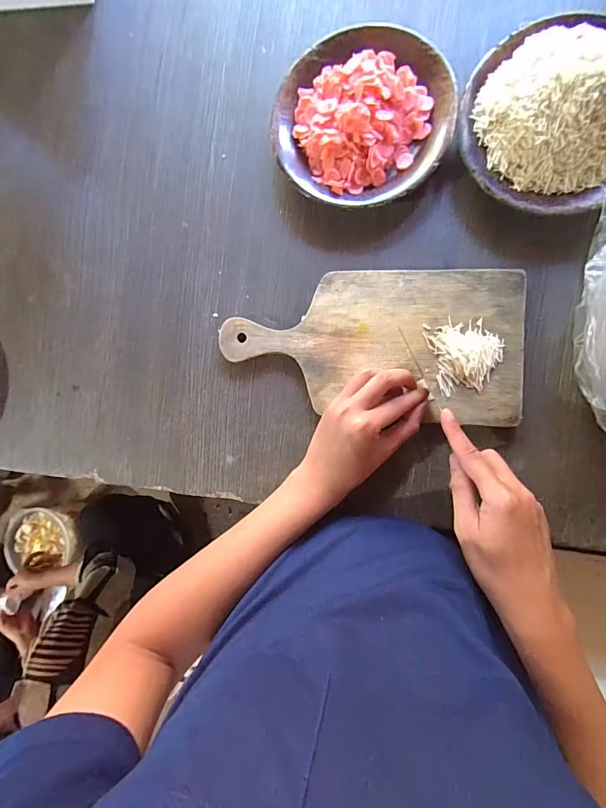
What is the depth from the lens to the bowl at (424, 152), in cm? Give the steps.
Edge pixels: (272, 112), (458, 112)
Physical size parallel to the image plane ≈ 19.4 cm
Size in pixels = 458 - 272 = 186 px
Focal length ≈ 390 px
Depth = focal length · physical size / size in pixels = 390 · 19.4 / 186 = 40.7 cm
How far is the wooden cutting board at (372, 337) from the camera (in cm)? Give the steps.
Edge pixels: (218, 347), (524, 347)
Physical size parallel to the image plane ≈ 32.5 cm
Size in pixels = 524 - 218 = 306 px
Depth = focal length · physical size / size in pixels = 390 · 32.5 / 306 = 41.4 cm
